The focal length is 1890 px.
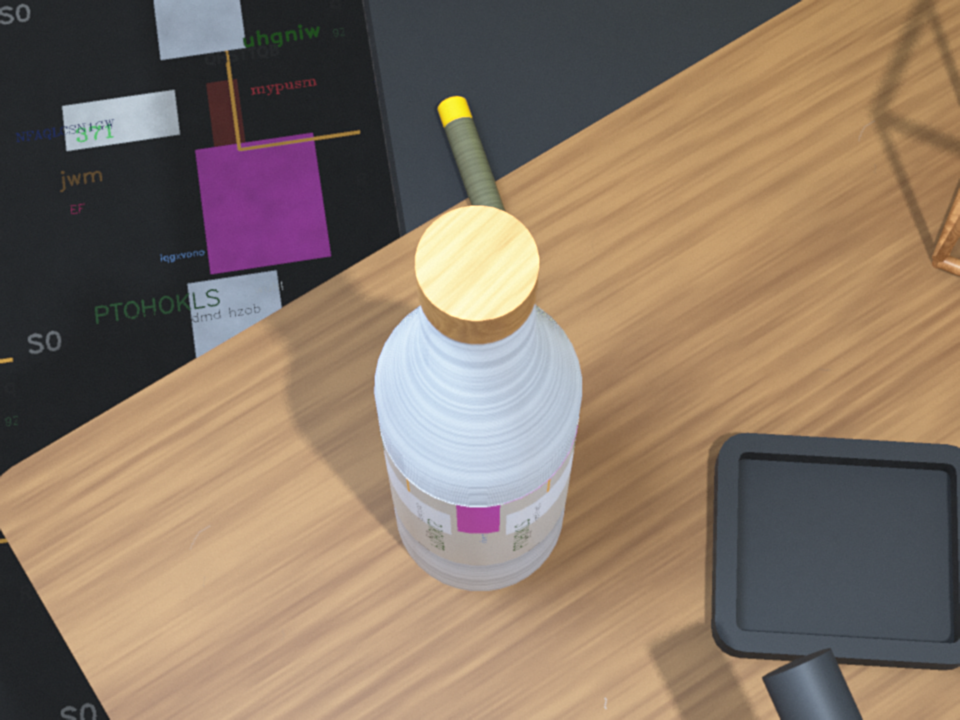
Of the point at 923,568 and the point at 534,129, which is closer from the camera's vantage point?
the point at 923,568

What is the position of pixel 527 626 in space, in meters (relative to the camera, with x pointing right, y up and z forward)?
(0.017, -0.093, 0.661)

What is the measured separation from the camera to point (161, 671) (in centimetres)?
65.6

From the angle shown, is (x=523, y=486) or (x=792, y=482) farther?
(x=792, y=482)

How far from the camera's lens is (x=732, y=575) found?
2.146ft

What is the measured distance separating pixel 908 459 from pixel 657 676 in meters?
0.118

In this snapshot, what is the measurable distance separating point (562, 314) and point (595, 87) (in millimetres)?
95

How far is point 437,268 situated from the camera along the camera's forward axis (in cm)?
45.7

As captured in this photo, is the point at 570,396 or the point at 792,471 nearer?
the point at 570,396

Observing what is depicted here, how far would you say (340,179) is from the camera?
175.3 cm

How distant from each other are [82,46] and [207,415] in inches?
46.87

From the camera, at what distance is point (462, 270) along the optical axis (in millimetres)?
457

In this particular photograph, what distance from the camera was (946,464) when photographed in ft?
2.193

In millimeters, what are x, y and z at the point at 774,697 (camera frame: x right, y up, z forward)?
(84, -96, 537)

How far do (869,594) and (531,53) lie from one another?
244mm

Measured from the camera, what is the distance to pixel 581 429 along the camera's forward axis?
0.685 metres

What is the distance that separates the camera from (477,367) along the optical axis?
48.4cm
